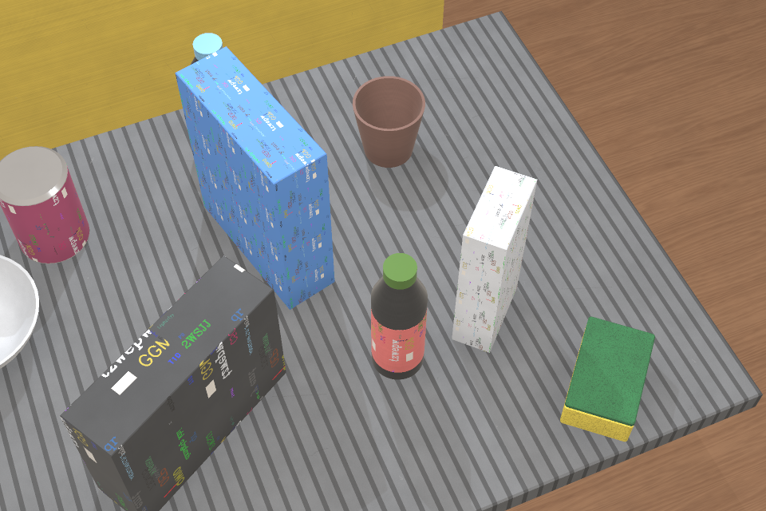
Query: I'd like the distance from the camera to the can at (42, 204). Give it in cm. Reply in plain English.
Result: Around 109.1 cm.
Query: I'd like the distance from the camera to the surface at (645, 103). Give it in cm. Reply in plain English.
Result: Around 222.6 cm.
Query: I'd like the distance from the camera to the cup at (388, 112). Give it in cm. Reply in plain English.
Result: Around 125.3 cm.
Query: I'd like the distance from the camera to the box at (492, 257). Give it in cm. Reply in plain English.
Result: Around 98.2 cm.
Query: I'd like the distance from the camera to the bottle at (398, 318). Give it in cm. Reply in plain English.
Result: Around 100.5 cm.
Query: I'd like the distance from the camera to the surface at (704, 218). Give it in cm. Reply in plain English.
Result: Around 207.0 cm.
